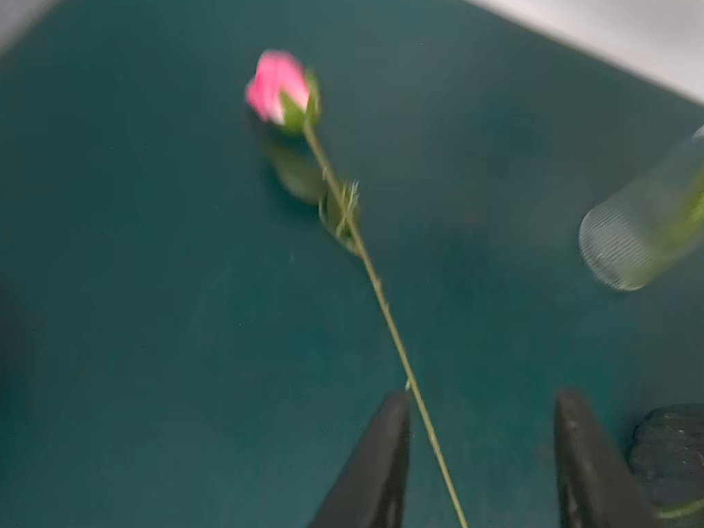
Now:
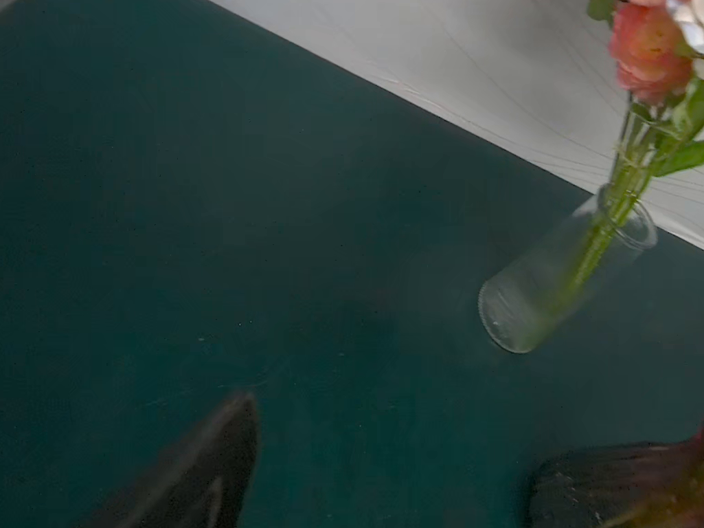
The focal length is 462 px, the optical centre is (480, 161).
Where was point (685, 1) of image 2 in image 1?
out of view
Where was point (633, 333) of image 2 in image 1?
out of view
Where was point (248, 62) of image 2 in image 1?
out of view
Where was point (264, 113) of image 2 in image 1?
[355, 32]
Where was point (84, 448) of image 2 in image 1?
[195, 347]
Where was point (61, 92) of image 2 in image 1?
[169, 20]
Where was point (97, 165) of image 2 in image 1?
[201, 88]
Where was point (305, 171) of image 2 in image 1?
[395, 91]
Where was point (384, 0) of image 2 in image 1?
out of view
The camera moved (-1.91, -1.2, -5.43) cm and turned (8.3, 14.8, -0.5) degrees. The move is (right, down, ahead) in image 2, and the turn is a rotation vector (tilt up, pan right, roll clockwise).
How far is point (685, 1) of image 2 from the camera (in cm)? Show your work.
Match in image 1: out of view, so can't triangulate
Depth ≈ 25.8 cm
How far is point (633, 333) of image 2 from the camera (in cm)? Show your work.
Match in image 1: out of view, so can't triangulate
Depth ≈ 62.7 cm
